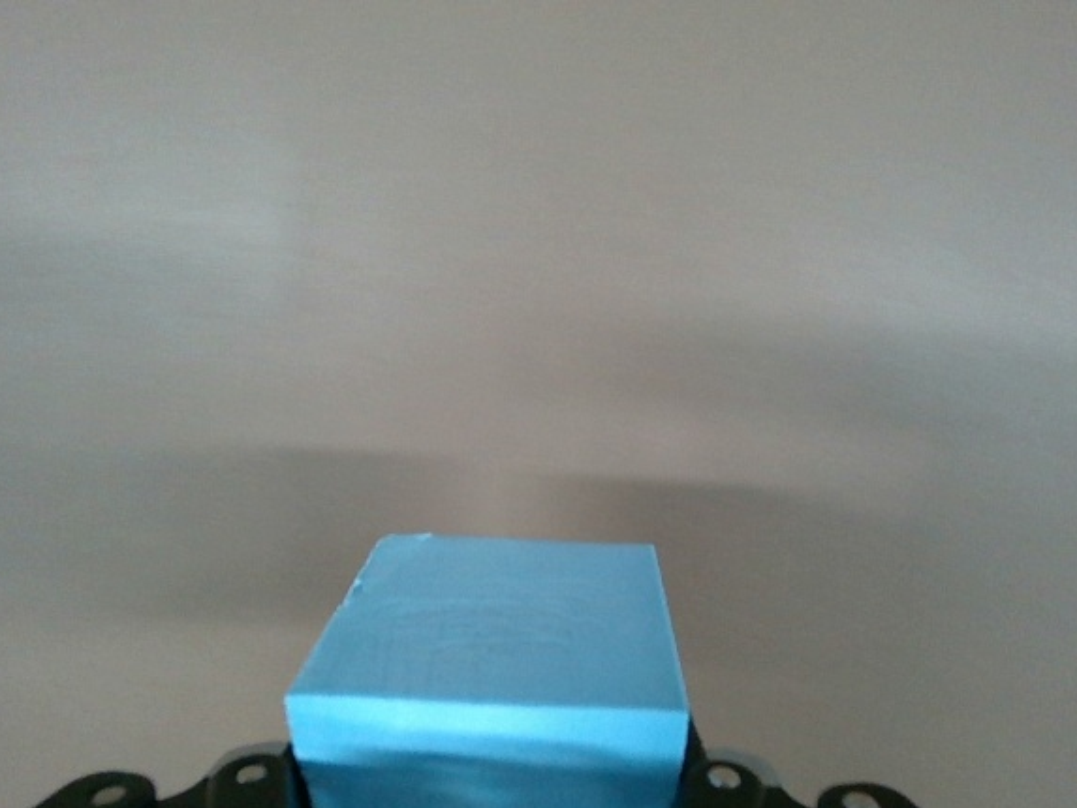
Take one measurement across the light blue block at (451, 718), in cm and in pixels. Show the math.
Actual span ≈ 5.9 cm
Edge pixels: (290, 718), (686, 718)
Apparent span = 686 − 290 = 396 px
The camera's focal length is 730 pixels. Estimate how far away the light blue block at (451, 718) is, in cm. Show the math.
Distance = focal length × actual span / apparent span = 730 × 5.9 / 396 = 10.9 cm
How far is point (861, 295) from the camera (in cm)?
25.9
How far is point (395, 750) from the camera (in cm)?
10.7
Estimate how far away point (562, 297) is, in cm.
25.7
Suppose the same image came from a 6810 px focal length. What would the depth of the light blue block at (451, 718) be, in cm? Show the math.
Distance = focal length × actual span / apparent span = 6810 × 5.9 / 396 = 101.5 cm
